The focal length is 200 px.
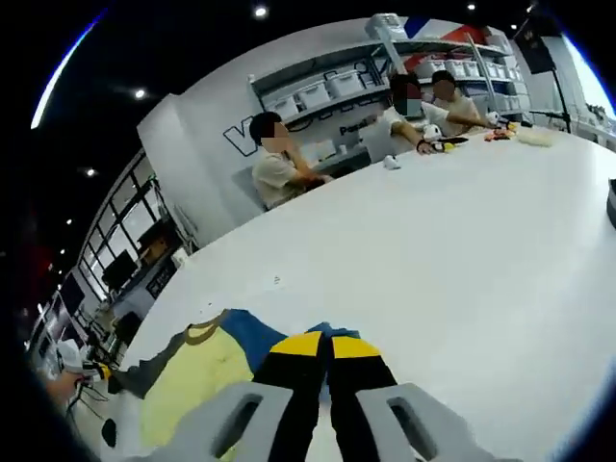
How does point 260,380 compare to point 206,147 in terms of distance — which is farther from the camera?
point 206,147

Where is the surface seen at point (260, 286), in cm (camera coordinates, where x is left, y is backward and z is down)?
(12.6, -42.2, 9.5)

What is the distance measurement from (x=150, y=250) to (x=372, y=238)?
254.1 cm

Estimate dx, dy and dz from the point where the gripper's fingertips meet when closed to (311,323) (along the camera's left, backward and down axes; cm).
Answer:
(2.2, -14.8, 6.1)

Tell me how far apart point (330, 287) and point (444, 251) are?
190 mm

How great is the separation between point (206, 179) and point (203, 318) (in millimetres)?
2295

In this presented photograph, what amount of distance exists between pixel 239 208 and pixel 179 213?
824 millimetres

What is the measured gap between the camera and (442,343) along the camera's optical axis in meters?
0.17

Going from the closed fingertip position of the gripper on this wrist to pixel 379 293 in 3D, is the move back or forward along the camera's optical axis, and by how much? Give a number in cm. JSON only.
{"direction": "forward", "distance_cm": 14.2}

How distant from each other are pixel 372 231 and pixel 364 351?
0.34m

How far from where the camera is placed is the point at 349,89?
1557 mm

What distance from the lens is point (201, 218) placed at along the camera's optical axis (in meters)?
2.34

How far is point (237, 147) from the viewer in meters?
2.25

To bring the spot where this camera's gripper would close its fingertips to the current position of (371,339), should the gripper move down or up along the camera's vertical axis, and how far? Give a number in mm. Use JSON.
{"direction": "down", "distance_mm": 58}

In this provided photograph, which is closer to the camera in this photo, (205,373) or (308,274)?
(205,373)

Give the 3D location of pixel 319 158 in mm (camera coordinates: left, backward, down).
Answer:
(-3, -1983, -867)

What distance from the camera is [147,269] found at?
67.95 inches

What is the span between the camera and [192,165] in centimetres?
205.2

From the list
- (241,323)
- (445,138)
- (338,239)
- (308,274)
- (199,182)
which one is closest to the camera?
(241,323)

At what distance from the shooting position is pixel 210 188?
2.22 meters

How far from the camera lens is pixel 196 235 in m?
2.39

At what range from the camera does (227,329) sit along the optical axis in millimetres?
328

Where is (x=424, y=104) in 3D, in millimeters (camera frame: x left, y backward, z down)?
(-741, -1044, -966)

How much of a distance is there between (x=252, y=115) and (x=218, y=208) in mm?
1253

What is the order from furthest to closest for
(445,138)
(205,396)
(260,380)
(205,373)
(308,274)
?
(445,138) → (308,274) → (205,373) → (205,396) → (260,380)

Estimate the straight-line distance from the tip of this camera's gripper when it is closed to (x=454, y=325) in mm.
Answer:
149
